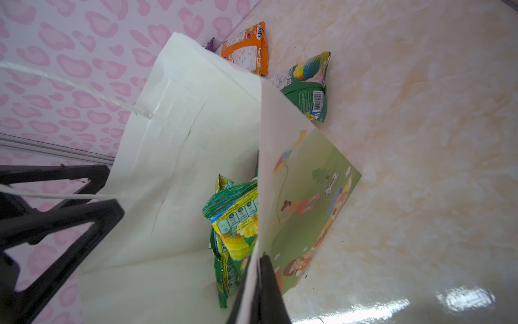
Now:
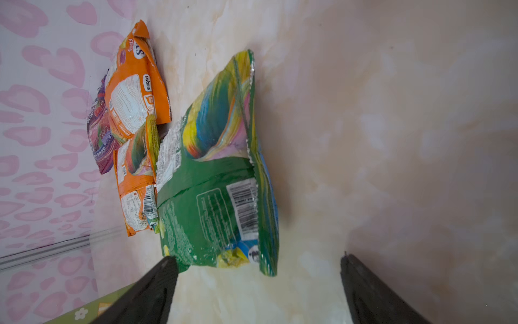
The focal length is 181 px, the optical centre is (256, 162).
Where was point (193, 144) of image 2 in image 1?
[301, 76]
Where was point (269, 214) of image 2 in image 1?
[325, 104]
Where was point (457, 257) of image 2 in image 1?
[378, 116]
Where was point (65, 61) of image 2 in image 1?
[195, 23]
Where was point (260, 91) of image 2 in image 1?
[328, 67]
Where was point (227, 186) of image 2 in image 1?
[314, 91]
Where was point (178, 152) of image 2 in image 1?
[289, 79]
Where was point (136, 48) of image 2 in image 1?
[258, 33]
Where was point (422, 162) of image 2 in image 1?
[375, 93]
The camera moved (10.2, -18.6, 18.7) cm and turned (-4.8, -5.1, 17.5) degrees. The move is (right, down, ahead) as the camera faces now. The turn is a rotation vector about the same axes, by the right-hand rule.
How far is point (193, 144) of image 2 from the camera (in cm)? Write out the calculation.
In image 1: (301, 76)
Lens distortion: small, but non-square pixels can throw off triangulation
Estimated depth ~ 12.7 cm
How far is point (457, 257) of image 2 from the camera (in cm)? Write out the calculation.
In image 1: (378, 116)
Lens distortion: small, but non-square pixels can throw off triangulation
Estimated depth ~ 7.4 cm
